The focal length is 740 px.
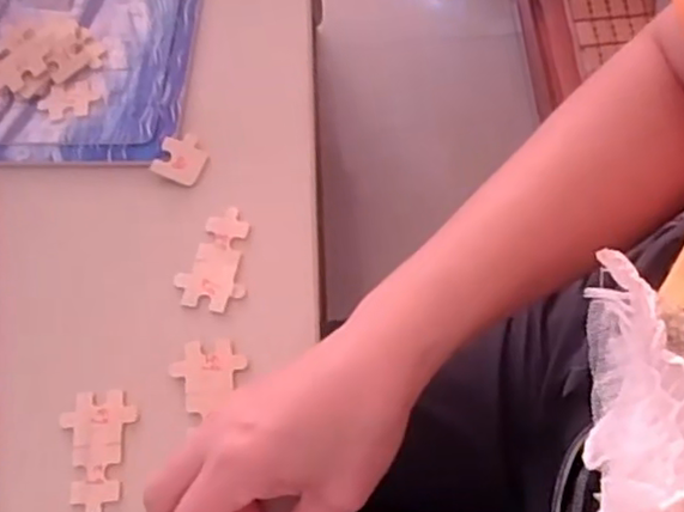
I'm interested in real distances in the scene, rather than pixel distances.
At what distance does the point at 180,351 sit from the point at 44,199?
130mm

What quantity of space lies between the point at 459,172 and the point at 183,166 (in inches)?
33.75

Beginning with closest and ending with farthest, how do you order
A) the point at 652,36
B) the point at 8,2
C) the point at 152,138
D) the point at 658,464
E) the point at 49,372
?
the point at 658,464
the point at 652,36
the point at 49,372
the point at 152,138
the point at 8,2

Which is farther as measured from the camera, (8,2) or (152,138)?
(8,2)

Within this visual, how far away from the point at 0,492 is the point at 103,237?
14.2 cm

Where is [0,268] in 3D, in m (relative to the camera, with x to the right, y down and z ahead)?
(-0.190, 0.007, 0.407)

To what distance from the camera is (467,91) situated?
1.172 meters

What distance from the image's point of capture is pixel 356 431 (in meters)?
0.296

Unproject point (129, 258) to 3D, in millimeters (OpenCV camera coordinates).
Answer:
(-117, 2, 406)

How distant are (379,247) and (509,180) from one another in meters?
0.885

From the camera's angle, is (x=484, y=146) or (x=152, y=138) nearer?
(x=152, y=138)

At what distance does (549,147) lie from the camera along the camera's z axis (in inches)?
13.51

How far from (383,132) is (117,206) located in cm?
79.9

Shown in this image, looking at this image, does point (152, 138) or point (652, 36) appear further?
point (152, 138)

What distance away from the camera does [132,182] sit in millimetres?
425

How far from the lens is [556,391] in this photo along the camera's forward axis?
42.1 cm

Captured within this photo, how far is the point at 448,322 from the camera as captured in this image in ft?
1.026

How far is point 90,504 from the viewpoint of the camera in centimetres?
35.2

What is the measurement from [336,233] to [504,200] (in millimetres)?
886

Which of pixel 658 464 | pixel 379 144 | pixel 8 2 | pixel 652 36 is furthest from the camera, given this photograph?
pixel 379 144

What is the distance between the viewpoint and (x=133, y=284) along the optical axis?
1.312 ft

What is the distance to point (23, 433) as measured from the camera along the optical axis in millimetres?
366

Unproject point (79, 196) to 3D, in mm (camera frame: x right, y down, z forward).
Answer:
(-152, -34, 425)
